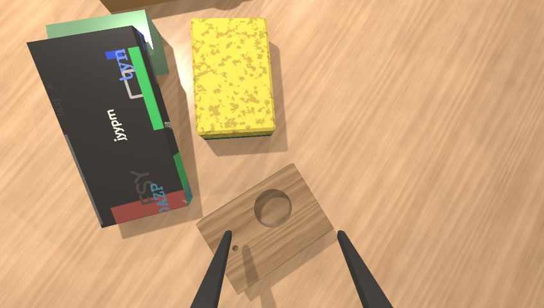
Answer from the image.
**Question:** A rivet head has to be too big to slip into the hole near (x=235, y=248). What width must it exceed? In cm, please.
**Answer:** Approx. 0.4 centimetres.

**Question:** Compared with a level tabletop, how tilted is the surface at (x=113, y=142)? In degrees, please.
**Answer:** Approx. 16°.

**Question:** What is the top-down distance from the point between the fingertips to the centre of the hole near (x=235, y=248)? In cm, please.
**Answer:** Approx. 3.4 centimetres.

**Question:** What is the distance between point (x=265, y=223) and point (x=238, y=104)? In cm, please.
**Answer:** Approx. 9.0 centimetres.

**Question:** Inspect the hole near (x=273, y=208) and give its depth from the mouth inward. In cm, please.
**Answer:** Approx. 1.1 centimetres.

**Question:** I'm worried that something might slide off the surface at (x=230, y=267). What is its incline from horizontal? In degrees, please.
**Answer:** Approx. 0°.

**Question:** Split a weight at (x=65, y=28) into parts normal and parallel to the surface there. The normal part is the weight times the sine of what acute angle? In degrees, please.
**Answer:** Approx. 90°.

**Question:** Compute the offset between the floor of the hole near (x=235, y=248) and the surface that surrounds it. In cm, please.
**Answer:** Approx. 0.3 centimetres.

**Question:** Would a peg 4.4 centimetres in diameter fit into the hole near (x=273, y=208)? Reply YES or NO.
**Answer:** NO.

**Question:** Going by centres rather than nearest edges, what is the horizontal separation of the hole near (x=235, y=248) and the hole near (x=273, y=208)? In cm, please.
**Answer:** Approx. 3.7 centimetres.

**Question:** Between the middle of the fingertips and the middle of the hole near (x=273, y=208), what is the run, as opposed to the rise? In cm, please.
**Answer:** Approx. 1.3 centimetres.

